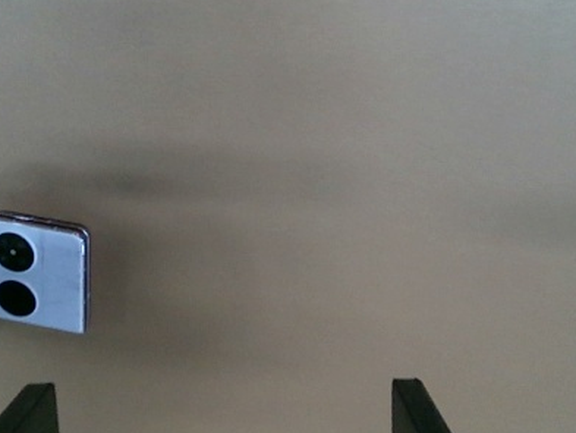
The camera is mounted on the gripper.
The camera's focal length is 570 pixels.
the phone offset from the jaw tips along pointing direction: 24.0 centimetres
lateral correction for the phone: left
